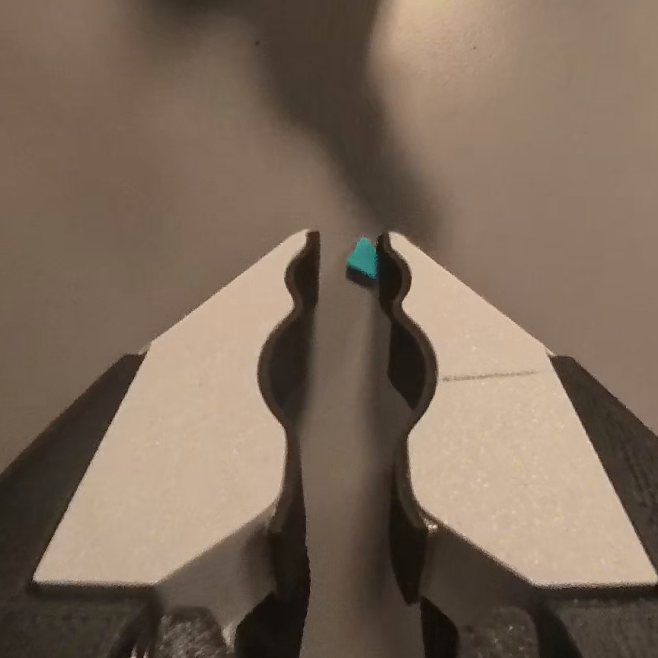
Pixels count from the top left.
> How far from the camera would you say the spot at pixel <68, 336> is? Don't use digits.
Six inches
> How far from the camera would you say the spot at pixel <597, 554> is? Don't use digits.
Three inches
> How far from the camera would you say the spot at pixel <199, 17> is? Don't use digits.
Seven inches
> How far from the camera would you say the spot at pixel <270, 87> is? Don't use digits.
Six inches
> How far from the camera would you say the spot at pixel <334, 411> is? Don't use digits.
Six inches
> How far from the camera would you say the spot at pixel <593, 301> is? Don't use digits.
Six inches
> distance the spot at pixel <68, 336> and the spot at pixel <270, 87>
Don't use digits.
Three inches
